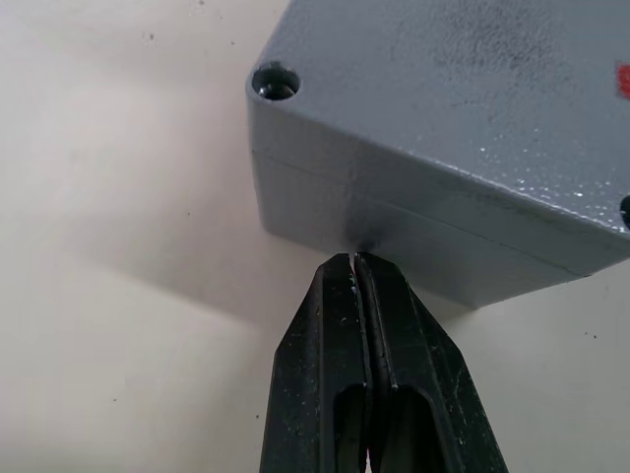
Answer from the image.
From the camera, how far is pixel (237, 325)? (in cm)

10.3 cm.

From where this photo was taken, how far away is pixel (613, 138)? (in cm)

6.7 cm.

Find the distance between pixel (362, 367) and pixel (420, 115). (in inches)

1.6 in.

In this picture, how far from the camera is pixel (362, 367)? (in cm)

6.0 cm.

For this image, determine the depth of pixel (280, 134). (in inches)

2.6 in.

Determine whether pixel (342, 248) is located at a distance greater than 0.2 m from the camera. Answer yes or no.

No.

